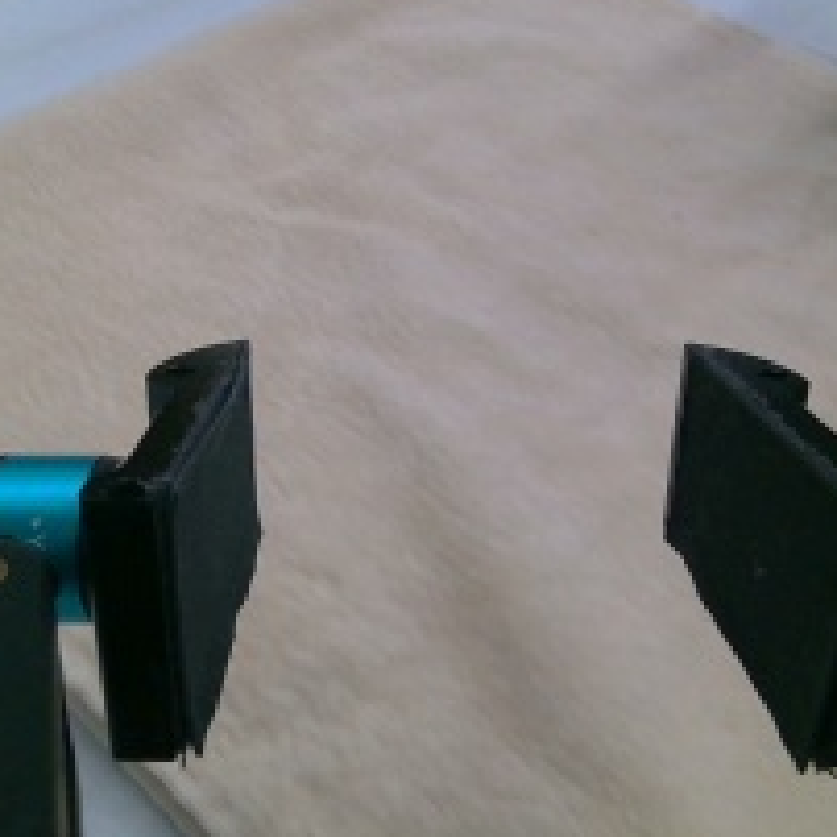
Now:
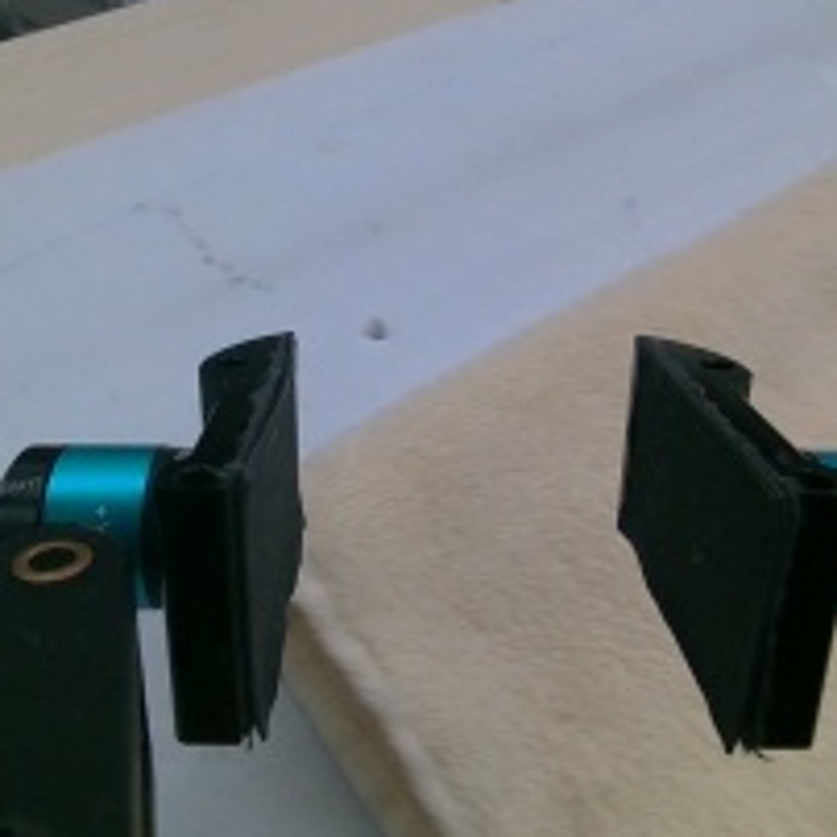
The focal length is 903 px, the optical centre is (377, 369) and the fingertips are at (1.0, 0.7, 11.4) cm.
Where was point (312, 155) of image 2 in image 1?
out of view
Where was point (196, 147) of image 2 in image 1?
out of view
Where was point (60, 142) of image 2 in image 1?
out of view
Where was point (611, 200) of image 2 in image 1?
[80, 75]
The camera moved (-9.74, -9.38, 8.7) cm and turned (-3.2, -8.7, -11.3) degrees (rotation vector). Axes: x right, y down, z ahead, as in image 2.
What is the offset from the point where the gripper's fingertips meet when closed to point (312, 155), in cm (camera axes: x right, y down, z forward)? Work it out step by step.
Same point in image 1: out of view, so can't triangulate
Depth by eye ≈ 24.5 cm
Right of the camera = (x − centre x) × depth / focal length = (312 − 377) × 24.5 / 903 = -1.8 cm
Down from the camera = (y − centre y) × depth / focal length = (155 − 369) × 24.5 / 903 = -5.8 cm
From the fingertips = (right, down, depth) − fingertips = (-1.8, -5.8, 24.5) − (1.0, 0.7, 11.4) = (-2.8, -6.5, 13.1) cm
Between the fingers? no
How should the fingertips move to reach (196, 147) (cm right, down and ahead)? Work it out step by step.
Same point in image 1: out of view, so can't triangulate
Depth by eye ≈ 24.3 cm
Right of the camera = (x − centre x) × depth / focal length = (196 − 377) × 24.3 / 903 = -4.9 cm
Down from the camera = (y − centre y) × depth / focal length = (147 − 369) × 24.3 / 903 = -6.0 cm
From the fingertips = (right, down, depth) − fingertips = (-4.9, -6.0, 24.3) − (1.0, 0.7, 11.4) = (-5.9, -6.7, 12.9) cm
Between the fingers? no
